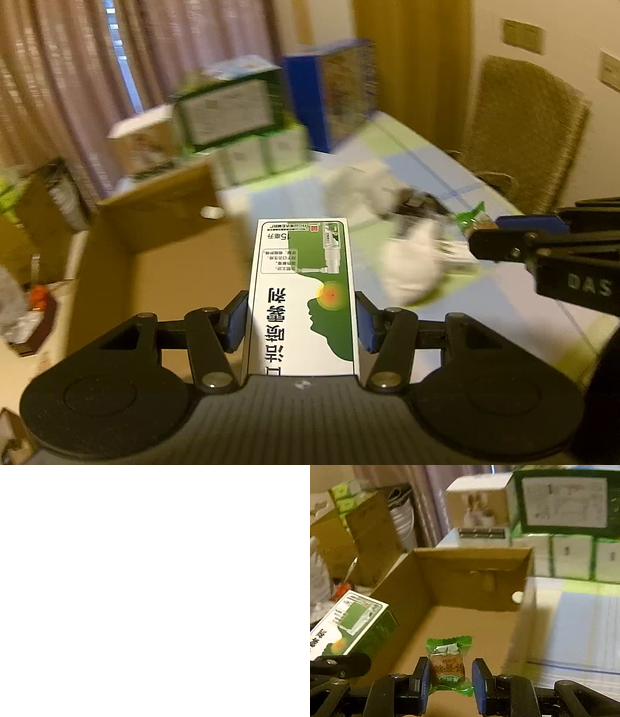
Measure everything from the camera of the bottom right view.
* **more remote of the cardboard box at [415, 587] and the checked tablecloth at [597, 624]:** cardboard box
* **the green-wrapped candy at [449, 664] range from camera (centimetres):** 14.1
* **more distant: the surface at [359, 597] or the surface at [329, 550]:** surface at [329, 550]
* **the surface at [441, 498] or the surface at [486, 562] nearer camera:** surface at [486, 562]
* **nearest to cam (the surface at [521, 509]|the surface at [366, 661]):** surface at [366, 661]
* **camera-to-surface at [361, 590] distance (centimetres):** 120.8
